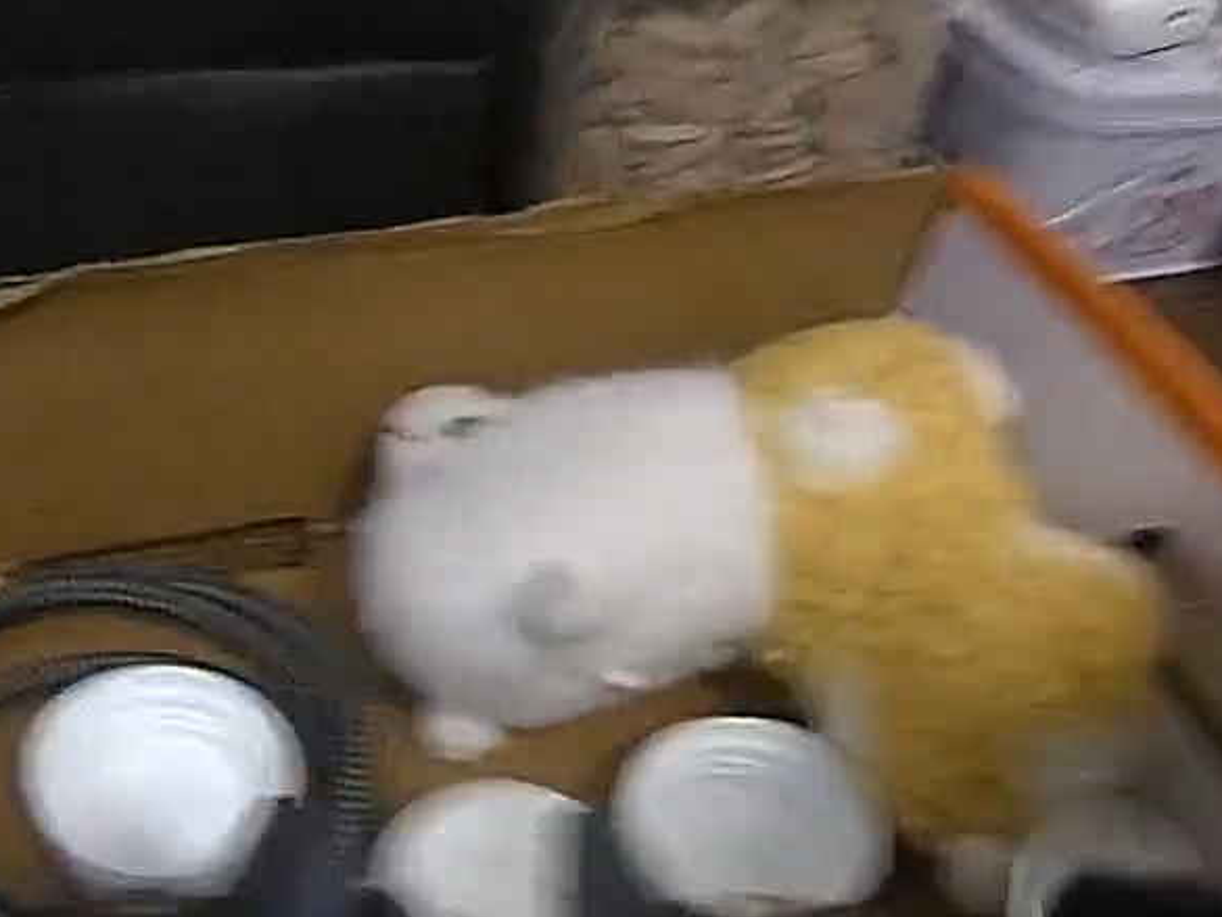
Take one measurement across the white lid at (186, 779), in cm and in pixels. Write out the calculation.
True size ≈ 4.3 cm
Edges: (19, 779), (301, 779)
Apparent size = 301 − 19 = 282 px
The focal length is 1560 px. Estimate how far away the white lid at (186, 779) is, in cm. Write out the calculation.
Distance from the camera = focal length × true size / apparent size = 1560 × 4.3 / 282 = 23.8 cm
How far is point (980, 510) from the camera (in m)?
0.240
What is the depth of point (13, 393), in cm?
24.7
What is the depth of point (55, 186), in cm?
31.4
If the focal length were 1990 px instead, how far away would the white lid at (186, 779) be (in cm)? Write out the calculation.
Distance from the camera = focal length × true size / apparent size = 1990 × 4.3 / 282 = 30.3 cm
